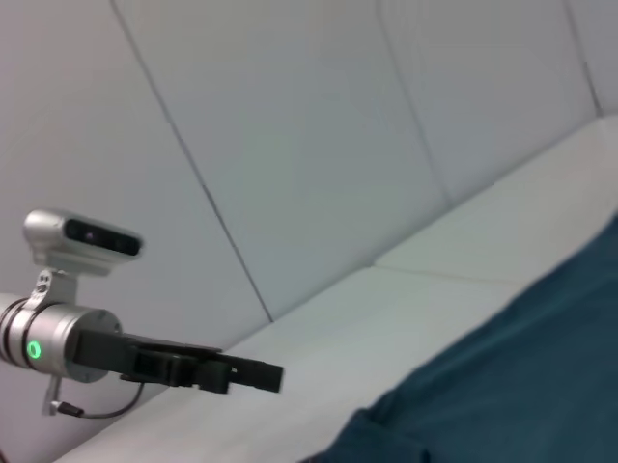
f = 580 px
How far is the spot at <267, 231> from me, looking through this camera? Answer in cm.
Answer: 90.6 cm
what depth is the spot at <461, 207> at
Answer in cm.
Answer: 101.1 cm
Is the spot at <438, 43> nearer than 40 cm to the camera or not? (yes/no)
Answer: No
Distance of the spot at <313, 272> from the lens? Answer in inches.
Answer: 37.0 in
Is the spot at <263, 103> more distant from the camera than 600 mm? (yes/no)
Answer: Yes
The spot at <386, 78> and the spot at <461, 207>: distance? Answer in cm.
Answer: 25.4 cm
